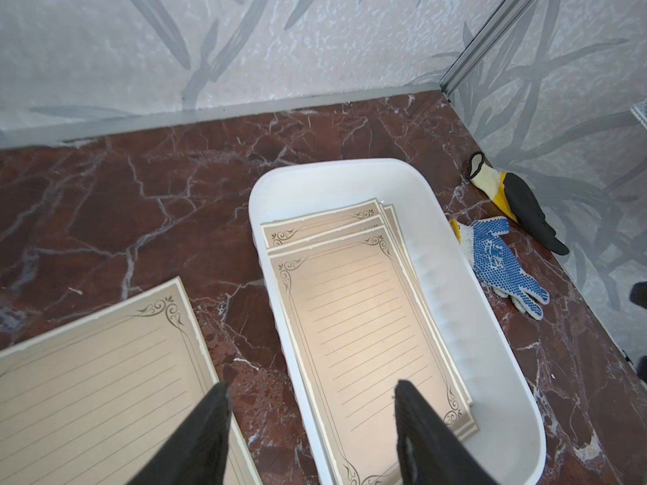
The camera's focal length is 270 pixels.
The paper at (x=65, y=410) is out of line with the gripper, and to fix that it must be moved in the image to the right.
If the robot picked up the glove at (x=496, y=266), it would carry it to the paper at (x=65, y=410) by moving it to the left in the frame.
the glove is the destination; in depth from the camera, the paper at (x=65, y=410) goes farther
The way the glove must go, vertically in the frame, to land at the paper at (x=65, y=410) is down.
